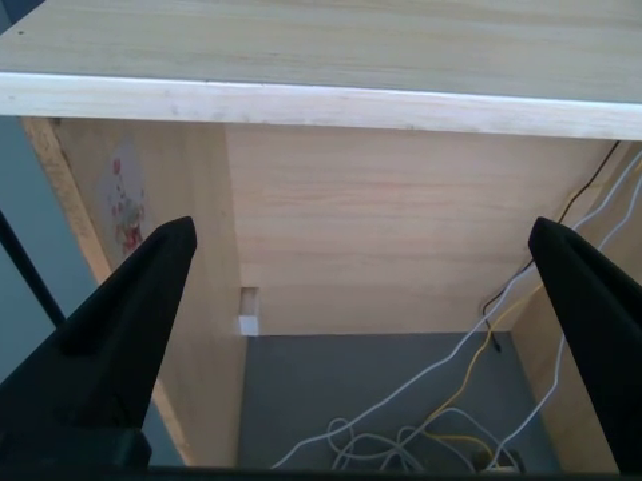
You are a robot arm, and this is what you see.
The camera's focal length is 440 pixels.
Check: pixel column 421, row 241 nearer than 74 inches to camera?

yes

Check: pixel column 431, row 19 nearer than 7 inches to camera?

no

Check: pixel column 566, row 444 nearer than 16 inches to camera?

no

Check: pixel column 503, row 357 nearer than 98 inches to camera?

yes

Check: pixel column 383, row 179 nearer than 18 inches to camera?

no

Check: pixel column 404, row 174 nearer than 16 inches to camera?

no

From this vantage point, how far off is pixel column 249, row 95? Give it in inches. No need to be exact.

Estimated at 8 inches.

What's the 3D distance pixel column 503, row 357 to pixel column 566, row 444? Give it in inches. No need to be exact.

Roughly 9 inches in a straight line.

